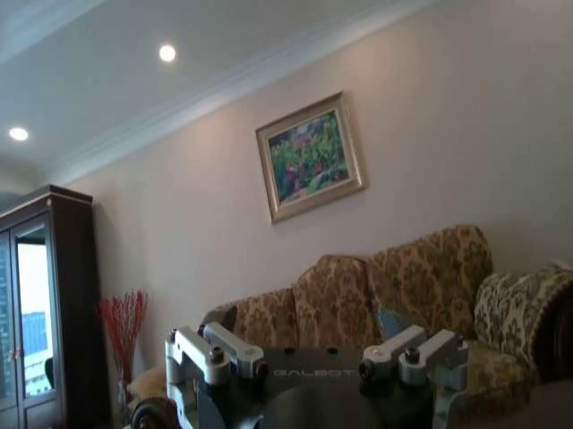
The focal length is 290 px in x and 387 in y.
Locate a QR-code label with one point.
No QR-code label in view, so I can't say.
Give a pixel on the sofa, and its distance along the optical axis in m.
(376, 295), 1.90 metres
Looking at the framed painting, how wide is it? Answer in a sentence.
It's about 0.78 metres across.
